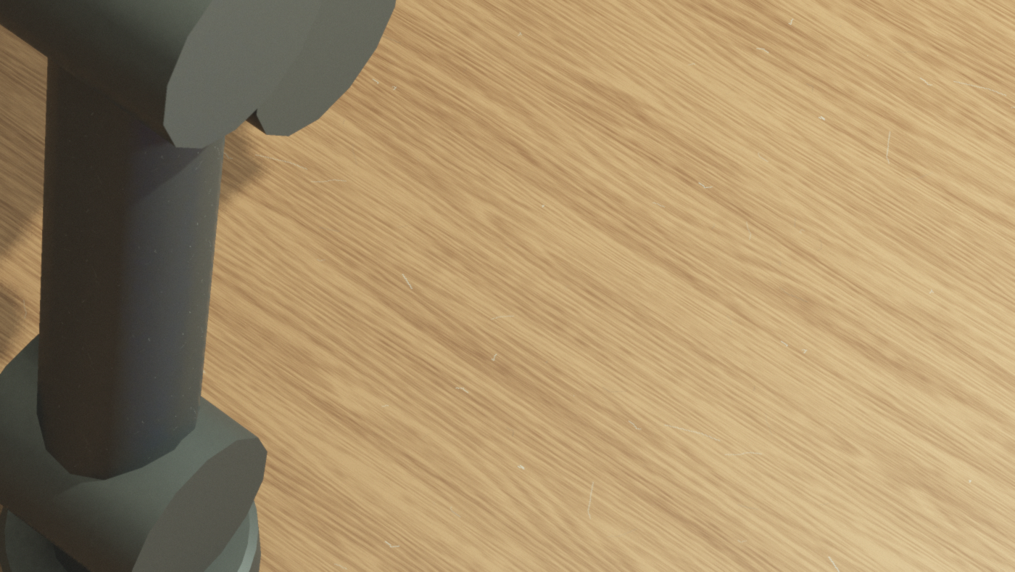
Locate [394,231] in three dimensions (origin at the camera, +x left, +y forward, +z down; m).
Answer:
(0.060, 1.732, -0.029)

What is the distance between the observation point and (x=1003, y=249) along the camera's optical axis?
1732 mm

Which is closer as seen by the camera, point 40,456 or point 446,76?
point 40,456

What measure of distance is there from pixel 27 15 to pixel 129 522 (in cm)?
29.9

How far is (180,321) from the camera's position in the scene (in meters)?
1.416

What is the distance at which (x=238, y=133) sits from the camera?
69.41 inches

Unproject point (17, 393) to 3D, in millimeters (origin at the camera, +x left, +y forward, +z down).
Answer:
(226, 1507, 50)

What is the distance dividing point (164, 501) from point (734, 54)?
0.479m

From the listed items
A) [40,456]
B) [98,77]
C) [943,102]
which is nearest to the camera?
[98,77]

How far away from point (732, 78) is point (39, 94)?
37.8 cm

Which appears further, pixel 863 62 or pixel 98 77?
pixel 863 62

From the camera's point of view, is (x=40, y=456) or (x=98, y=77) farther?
(x=40, y=456)

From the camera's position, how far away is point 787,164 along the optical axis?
175.8 centimetres

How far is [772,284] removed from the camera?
1718 mm

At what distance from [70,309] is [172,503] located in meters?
0.122

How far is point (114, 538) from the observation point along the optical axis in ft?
4.884

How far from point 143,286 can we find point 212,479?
152 millimetres

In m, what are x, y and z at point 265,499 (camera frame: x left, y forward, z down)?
(0.122, 1.647, 0.108)

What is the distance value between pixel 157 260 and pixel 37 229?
371 millimetres

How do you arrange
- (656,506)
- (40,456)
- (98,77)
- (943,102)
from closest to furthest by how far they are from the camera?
(98,77), (40,456), (656,506), (943,102)

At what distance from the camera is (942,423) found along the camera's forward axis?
167.6cm

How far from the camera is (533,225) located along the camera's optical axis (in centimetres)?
173.5

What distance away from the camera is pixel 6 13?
1281 mm
